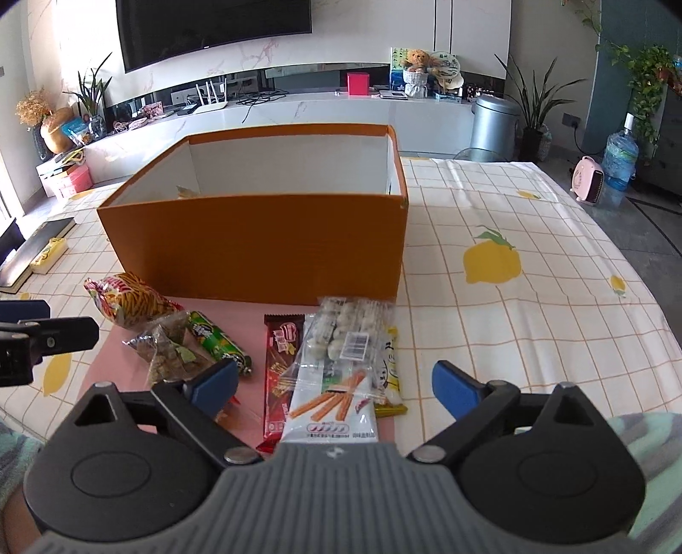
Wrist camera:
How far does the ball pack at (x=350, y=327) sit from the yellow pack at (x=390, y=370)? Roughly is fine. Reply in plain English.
The segment joining the yellow pack at (x=390, y=370) and the ball pack at (x=350, y=327) has a length of 4 centimeters.

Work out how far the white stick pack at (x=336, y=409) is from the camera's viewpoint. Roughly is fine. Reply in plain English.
Relative to the camera, the white stick pack at (x=336, y=409) sits at a depth of 20 centimeters.

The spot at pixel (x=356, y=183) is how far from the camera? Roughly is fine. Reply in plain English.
In camera coordinates, the spot at pixel (x=356, y=183) has a depth of 42 centimeters.

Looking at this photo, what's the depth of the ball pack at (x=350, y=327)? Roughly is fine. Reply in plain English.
Relative to the camera, the ball pack at (x=350, y=327) sits at a depth of 24 centimeters.

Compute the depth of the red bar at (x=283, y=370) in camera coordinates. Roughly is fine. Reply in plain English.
The camera is separated from the red bar at (x=283, y=370) by 23 centimeters.

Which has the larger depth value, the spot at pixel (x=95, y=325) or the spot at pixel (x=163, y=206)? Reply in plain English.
Of the spot at pixel (x=95, y=325) and the spot at pixel (x=163, y=206), the one sitting further away is the spot at pixel (x=163, y=206).

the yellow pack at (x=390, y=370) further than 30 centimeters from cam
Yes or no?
No.

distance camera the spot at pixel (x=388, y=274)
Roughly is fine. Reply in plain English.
The spot at pixel (x=388, y=274) sits 26 centimeters from the camera.

